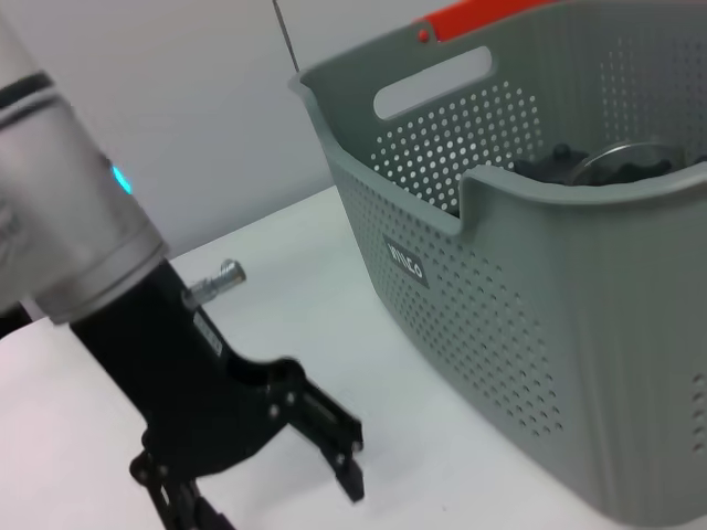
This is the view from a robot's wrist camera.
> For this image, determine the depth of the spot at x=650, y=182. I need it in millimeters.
213 millimeters
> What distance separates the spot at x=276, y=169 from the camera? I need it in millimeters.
786 millimeters
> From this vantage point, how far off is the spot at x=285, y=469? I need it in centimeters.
42.5 centimeters
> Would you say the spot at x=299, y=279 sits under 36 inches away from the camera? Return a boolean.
True
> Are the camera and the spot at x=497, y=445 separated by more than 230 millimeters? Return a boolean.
True
